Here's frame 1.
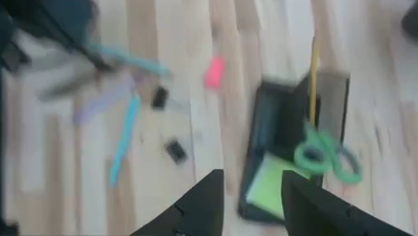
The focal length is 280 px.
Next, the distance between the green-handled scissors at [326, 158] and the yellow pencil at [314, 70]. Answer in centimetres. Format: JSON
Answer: {"estimate_cm": 12.2}
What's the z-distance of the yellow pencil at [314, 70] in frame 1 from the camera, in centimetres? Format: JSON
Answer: {"estimate_cm": 35.4}
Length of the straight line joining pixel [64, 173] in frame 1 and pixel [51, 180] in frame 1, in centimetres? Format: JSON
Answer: {"estimate_cm": 2.0}
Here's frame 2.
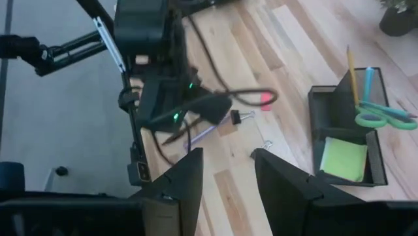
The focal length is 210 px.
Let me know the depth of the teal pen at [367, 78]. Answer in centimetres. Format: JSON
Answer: {"estimate_cm": 38.9}
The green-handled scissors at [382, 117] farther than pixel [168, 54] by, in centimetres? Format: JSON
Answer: {"estimate_cm": 6.9}
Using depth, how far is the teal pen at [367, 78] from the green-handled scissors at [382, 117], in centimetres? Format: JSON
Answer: {"estimate_cm": 10.3}
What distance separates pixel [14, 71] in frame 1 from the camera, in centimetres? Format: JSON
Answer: {"estimate_cm": 37.2}
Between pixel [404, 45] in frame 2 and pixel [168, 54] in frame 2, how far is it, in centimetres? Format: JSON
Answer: {"estimate_cm": 57.6}
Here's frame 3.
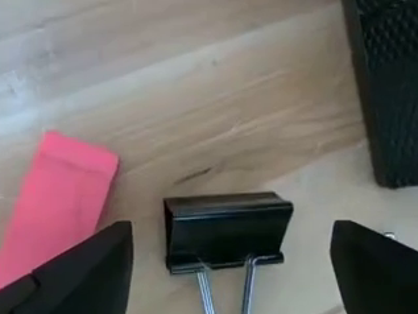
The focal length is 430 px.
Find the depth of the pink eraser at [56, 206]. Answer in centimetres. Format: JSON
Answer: {"estimate_cm": 11.0}
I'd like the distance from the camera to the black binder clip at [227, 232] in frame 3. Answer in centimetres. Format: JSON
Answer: {"estimate_cm": 11.2}
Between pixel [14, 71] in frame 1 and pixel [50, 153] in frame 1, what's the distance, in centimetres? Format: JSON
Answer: {"estimate_cm": 12.4}
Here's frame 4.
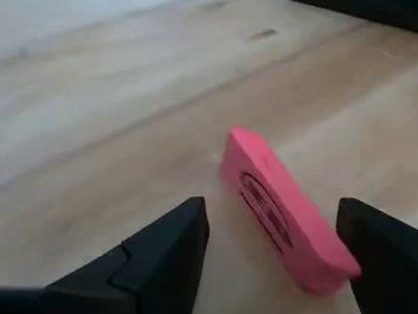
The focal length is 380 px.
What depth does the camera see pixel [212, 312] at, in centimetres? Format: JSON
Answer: {"estimate_cm": 9.1}
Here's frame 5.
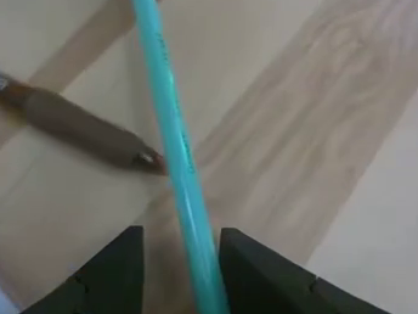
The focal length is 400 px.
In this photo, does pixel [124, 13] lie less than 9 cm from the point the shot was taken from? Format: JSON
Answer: {"estimate": false}
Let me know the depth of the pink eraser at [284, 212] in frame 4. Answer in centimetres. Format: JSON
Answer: {"estimate_cm": 9.3}
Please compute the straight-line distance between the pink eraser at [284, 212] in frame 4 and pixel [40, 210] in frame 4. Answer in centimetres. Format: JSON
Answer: {"estimate_cm": 5.5}
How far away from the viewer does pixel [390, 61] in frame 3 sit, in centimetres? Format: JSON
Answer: {"estimate_cm": 12.1}
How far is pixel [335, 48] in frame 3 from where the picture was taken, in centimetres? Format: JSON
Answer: {"estimate_cm": 13.7}
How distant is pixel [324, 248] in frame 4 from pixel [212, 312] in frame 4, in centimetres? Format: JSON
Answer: {"estimate_cm": 3.1}
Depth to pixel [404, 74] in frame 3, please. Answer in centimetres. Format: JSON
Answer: {"estimate_cm": 11.8}
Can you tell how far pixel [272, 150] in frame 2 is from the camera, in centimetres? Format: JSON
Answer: {"estimate_cm": 46.7}
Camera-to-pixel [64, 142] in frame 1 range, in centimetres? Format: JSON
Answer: {"estimate_cm": 42.8}
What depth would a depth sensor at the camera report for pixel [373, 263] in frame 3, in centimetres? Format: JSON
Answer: {"estimate_cm": 8.6}
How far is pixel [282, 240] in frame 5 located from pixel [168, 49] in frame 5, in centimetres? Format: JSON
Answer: {"estimate_cm": 7.0}
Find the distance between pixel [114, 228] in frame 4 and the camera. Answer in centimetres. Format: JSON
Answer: {"estimate_cm": 8.6}
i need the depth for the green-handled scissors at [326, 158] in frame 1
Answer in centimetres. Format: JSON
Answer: {"estimate_cm": 29.4}
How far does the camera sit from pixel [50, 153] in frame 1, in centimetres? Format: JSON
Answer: {"estimate_cm": 42.4}
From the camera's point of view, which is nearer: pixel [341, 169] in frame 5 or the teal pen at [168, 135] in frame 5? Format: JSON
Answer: {"estimate": "teal pen at [168, 135] in frame 5"}
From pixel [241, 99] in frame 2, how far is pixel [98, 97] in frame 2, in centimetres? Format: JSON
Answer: {"estimate_cm": 152.0}
